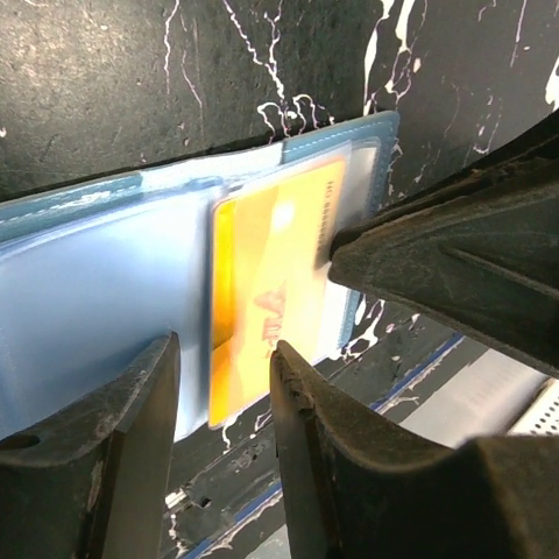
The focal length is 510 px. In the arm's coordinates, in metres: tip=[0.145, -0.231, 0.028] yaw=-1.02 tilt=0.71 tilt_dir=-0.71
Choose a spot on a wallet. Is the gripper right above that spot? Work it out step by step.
Wallet: pixel (29, 288)
Spot straight below the gripper: (195, 322)
Offset right in the image ≈ -0.043 m
Offset up in the image ≈ 0.035 m
Image right, in the arm's axes = (cos(yaw), sin(yaw)) = (cos(-1.02), sin(-1.02)) = (0.523, -0.852)
Image up, in the arm's axes = (-sin(yaw), cos(yaw)) = (0.852, 0.523)
Move = offset right * image right + offset up * image up = -0.043 * (0.523, -0.852) + 0.035 * (0.852, 0.523) = (0.007, 0.055) m
New position = tip + move = (0.145, -0.231) + (0.007, 0.055) = (0.152, -0.176) m
Distance to move = sqrt(0.007^2 + 0.055^2) = 0.055 m
Lined up (within 0.02 m)? 0.055 >= 0.02, so no
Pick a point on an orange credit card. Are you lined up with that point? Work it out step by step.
Orange credit card: pixel (273, 224)
Spot straight below the gripper: (195, 322)
Offset right in the image ≈ 0.031 m
Offset up in the image ≈ 0.023 m
Image right, in the arm's axes = (cos(yaw), sin(yaw)) = (cos(-1.02), sin(-1.02)) = (0.523, -0.852)
Image up, in the arm's axes = (-sin(yaw), cos(yaw)) = (0.852, 0.523)
Move = offset right * image right + offset up * image up = 0.031 * (0.523, -0.852) + 0.023 * (0.852, 0.523) = (0.036, -0.014) m
New position = tip + move = (0.145, -0.231) + (0.036, -0.014) = (0.181, -0.245) m
Distance to move = sqrt(0.036^2 + (-0.014)^2) = 0.039 m
Lined up (within 0.02 m)? 0.039 >= 0.02, so no
